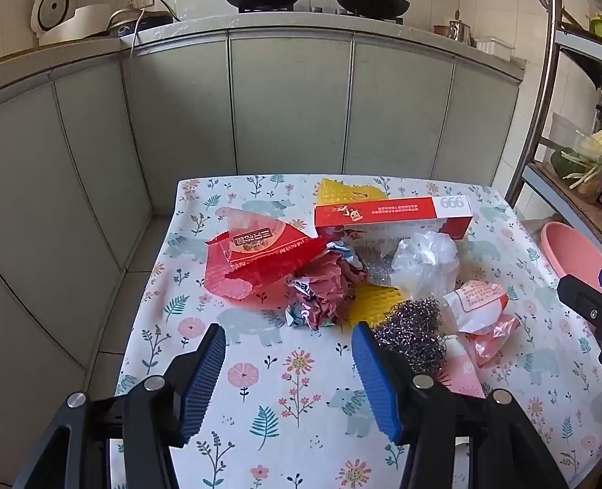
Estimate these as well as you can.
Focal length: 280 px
Prompt: Find the depth of point 420,214.
Response: 21.7 centimetres

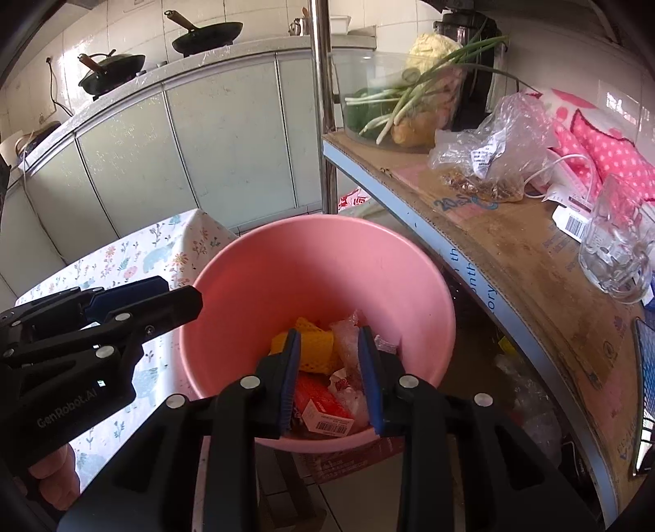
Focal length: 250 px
Prompt: Find the depth of the cardboard-lined shelf @ 532,266.
Response: 16.2 centimetres

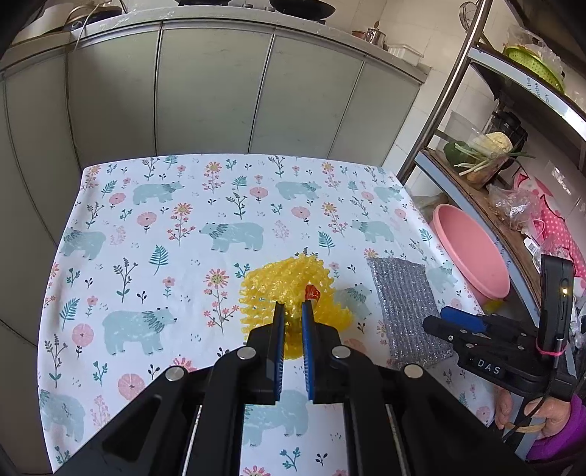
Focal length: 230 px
Prompt: Find the depth of point 232,127.
Response: 83.9 centimetres

